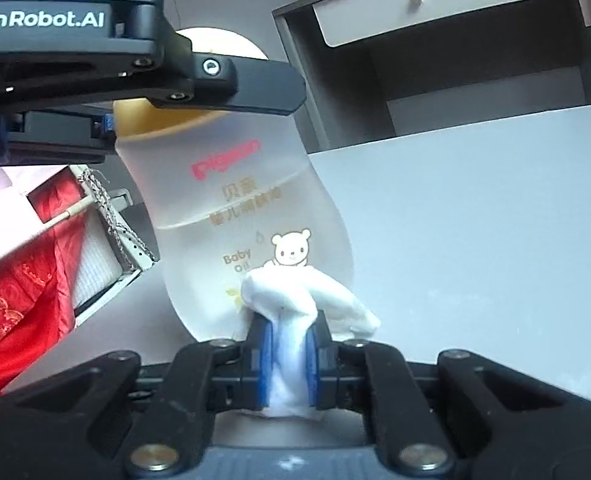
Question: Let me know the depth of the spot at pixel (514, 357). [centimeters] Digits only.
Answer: 13.5

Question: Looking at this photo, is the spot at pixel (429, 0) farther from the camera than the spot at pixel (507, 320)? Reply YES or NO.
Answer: YES.

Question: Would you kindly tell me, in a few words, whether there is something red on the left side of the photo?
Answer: Yes, there is.

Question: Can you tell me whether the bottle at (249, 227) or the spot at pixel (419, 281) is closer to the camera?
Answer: bottle at (249, 227)

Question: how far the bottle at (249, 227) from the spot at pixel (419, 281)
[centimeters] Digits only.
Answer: 8.3

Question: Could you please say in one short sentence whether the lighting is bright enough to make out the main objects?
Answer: Yes, the lighting is bright enough to see the main objects clearly.

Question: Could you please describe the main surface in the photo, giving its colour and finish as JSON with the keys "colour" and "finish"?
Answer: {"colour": "light grey", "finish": "smooth"}

